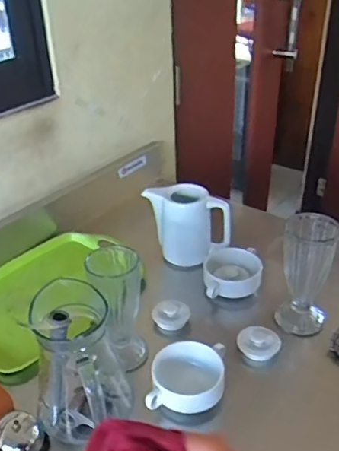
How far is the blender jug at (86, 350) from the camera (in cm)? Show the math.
Endpoints: (43, 286), (87, 442)
Physical span ≈ 21.0 cm
Span in the image = √((87 − 43)² + (442 − 286)²) = 162 px
Focal length ≈ 480 px
Depth = focal length × physical span / span in the image = 480 × 21.0 / 162 = 62.2 cm
